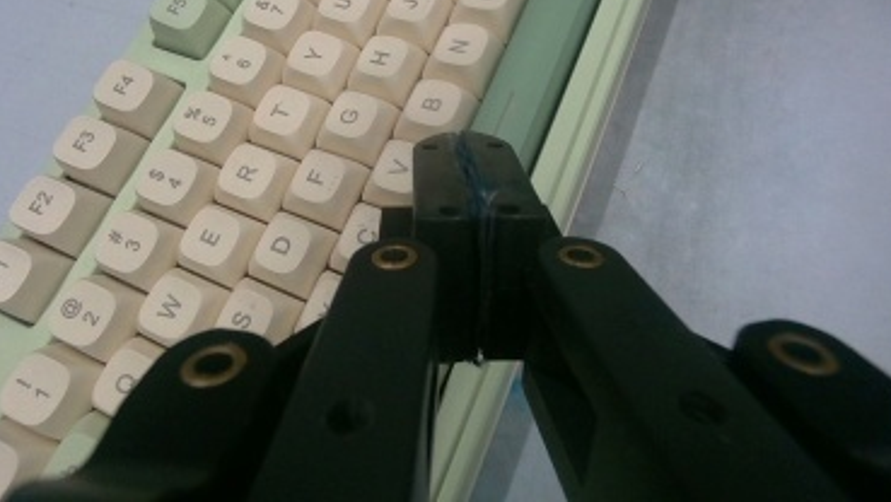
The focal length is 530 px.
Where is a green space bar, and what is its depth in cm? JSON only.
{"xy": [537, 61], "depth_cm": 13.3}
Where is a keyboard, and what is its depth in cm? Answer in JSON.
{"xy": [339, 39], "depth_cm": 14.5}
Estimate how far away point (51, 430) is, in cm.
11.7
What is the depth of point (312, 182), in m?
0.13
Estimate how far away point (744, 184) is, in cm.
14.0
